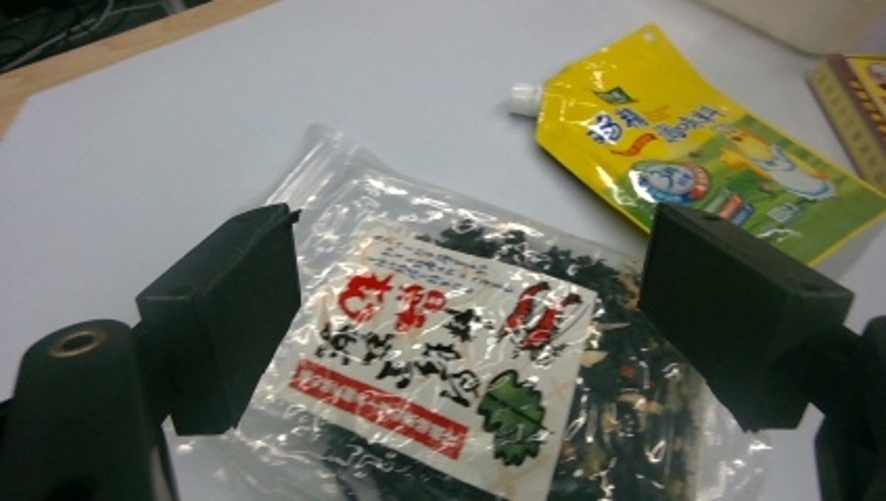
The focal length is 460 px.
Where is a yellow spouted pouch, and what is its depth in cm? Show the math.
Position in the image: (653, 138)
Edges: (568, 67), (822, 257)
Size in pixels = √((822 − 568)² + (257 − 67)²) = 317 px
Real size ≈ 19.6 cm
Depth = focal length × real size / size in pixels = 460 × 19.6 / 317 = 28.4 cm
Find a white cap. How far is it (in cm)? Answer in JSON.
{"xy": [525, 103], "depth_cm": 30.3}
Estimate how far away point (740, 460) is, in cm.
19.9
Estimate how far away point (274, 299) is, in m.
0.09
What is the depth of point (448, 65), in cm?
34.8
